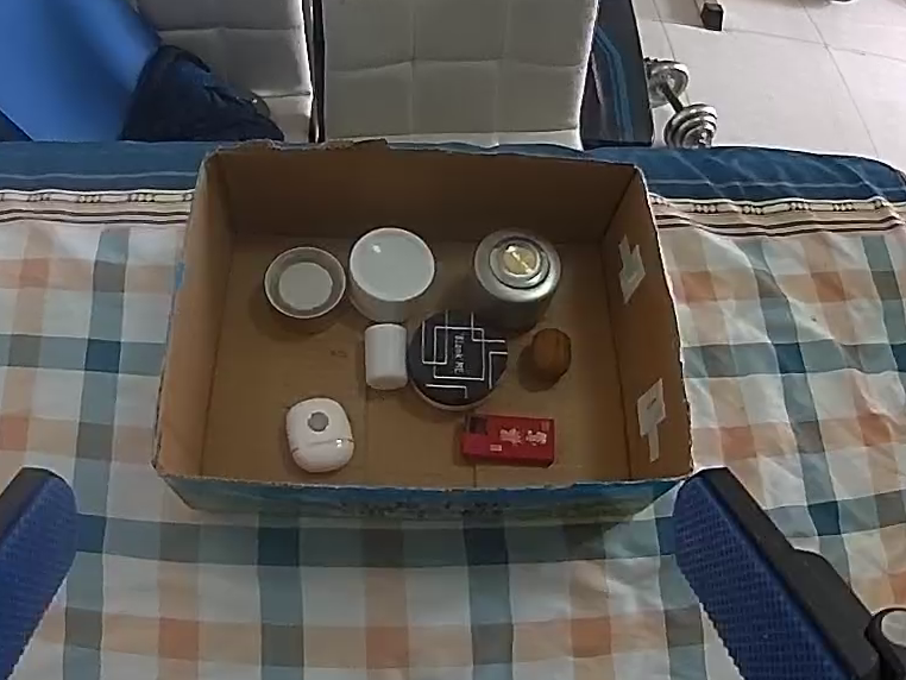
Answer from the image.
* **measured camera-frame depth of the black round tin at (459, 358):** 52 cm
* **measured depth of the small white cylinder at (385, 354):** 53 cm
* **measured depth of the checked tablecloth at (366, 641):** 43 cm
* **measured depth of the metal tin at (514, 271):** 52 cm
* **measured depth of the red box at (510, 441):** 50 cm
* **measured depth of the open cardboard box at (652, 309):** 48 cm
